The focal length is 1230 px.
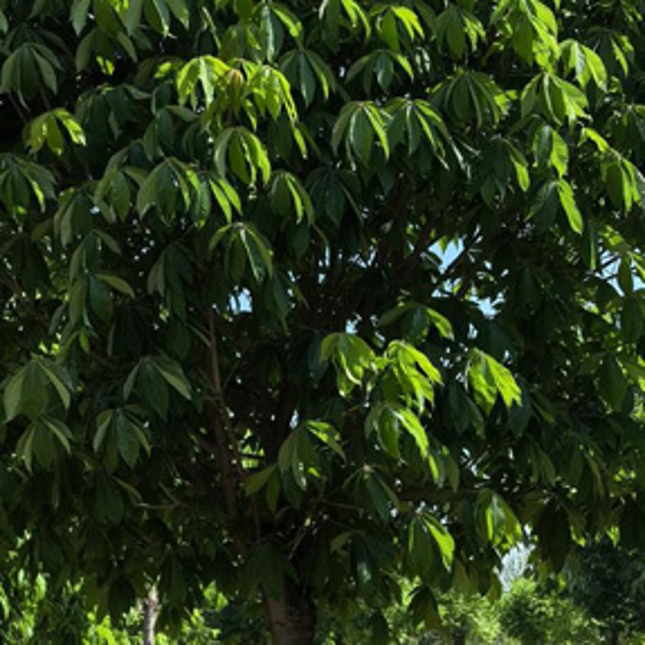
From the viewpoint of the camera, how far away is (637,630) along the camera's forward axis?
96.7ft

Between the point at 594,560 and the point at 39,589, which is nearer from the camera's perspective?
the point at 39,589

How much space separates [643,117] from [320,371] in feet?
8.08

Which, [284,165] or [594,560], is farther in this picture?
[594,560]

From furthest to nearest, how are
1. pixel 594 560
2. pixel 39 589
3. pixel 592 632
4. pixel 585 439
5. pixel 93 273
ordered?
1. pixel 592 632
2. pixel 594 560
3. pixel 39 589
4. pixel 585 439
5. pixel 93 273

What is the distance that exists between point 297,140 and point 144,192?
808 millimetres

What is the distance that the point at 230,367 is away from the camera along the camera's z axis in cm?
766

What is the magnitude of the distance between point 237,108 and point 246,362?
7.04 feet

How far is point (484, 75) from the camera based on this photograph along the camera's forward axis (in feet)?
21.3

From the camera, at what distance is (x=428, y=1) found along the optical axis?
22.5ft

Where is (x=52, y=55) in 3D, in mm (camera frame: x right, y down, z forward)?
(-1447, -1435, 6509)

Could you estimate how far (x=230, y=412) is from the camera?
26.3ft

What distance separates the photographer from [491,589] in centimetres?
725

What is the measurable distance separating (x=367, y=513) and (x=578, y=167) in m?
2.36

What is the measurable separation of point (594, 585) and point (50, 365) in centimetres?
2507

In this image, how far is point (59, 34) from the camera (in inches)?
279

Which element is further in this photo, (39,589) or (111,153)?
(39,589)

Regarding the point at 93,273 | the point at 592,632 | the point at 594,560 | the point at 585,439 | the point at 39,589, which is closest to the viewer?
the point at 93,273

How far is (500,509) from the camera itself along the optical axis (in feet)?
21.3

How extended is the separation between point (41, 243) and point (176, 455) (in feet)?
5.69

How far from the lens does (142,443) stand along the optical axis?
19.6 feet

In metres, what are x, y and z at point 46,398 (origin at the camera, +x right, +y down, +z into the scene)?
(-1.28, 0.35, 5.67)

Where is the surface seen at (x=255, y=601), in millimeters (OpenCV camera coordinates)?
(-444, 1825, 8083)
